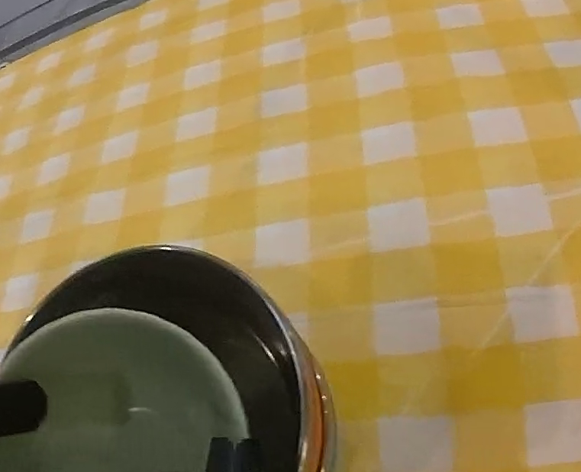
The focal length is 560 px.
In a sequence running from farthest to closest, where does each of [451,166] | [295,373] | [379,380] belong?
[451,166] > [379,380] > [295,373]

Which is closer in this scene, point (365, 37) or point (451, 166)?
point (451, 166)

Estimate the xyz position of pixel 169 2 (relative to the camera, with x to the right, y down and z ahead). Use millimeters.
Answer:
(-107, -222, 499)

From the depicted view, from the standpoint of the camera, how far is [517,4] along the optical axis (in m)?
0.352

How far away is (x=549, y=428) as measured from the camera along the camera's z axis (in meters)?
0.211

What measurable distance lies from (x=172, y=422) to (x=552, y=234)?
0.647ft

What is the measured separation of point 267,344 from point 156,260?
0.047 m

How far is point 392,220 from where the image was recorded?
29.0cm

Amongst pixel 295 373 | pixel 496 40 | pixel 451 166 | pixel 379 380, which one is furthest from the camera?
pixel 496 40

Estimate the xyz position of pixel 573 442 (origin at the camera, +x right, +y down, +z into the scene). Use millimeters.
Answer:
(119, 80, 205)

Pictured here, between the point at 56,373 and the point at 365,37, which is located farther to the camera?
the point at 365,37

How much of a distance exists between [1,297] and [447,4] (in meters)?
0.370

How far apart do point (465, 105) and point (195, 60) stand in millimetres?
213

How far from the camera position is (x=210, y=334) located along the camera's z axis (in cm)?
16.6

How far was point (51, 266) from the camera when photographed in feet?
1.161

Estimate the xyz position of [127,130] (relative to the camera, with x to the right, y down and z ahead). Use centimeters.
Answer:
(-11.8, -7.9, 40.6)

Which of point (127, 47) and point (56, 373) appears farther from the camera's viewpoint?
point (127, 47)

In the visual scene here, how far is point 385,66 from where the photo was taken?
356mm

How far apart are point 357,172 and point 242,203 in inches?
2.68

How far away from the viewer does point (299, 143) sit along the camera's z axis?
1.118 feet

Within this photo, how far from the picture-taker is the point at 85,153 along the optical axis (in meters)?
0.409

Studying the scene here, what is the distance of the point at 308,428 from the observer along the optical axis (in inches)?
5.45

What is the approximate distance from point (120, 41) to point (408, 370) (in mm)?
398
